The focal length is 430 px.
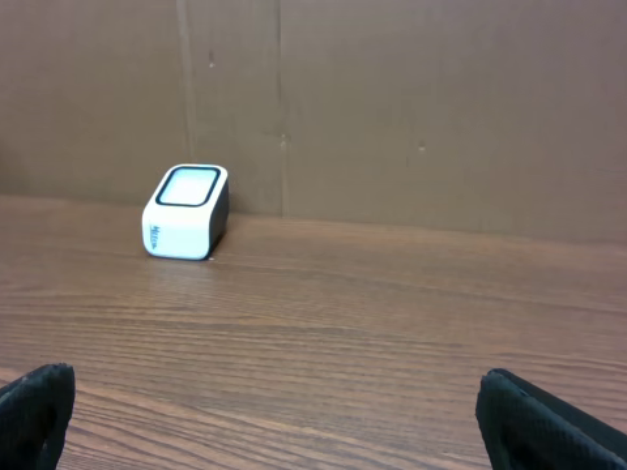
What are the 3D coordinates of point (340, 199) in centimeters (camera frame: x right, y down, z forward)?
(3.8, -5.3, 62.7)

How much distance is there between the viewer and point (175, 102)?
611mm

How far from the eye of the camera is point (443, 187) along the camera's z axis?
0.592 m

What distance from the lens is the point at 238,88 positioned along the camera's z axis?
1.922 ft

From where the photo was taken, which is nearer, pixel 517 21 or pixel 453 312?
pixel 453 312

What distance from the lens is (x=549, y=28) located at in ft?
1.625

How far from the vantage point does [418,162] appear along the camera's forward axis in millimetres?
584

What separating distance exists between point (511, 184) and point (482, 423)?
0.535m

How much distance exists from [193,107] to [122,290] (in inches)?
11.59

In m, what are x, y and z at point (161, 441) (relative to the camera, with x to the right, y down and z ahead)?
(-0.107, 0.145, 0.288)

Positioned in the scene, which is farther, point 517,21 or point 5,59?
point 5,59

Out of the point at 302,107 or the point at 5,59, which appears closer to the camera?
the point at 302,107

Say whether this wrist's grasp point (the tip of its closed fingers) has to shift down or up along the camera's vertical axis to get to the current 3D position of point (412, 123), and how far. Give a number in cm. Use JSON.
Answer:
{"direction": "up", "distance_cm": 18.0}

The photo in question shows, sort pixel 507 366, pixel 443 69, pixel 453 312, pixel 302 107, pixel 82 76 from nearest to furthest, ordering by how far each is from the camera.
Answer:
pixel 507 366 → pixel 453 312 → pixel 443 69 → pixel 302 107 → pixel 82 76

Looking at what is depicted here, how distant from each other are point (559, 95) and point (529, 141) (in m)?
0.059

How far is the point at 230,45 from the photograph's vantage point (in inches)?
22.16

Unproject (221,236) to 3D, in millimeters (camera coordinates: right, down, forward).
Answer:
(-130, 3, 587)

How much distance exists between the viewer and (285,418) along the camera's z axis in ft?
1.022

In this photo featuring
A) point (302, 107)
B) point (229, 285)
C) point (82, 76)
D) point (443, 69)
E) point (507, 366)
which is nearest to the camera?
point (507, 366)

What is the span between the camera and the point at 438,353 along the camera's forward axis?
38.2 cm

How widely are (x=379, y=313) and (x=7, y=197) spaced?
696 millimetres

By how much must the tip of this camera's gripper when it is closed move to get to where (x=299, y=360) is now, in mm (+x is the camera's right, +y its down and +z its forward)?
(-4, 74, 272)

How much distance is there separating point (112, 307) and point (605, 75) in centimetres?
60.3

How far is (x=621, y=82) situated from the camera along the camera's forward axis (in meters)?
0.505

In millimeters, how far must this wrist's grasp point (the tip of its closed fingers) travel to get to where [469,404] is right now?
284

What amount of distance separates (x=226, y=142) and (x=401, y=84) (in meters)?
0.258

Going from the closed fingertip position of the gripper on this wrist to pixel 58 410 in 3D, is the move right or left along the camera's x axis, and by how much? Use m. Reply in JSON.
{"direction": "left", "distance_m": 0.046}
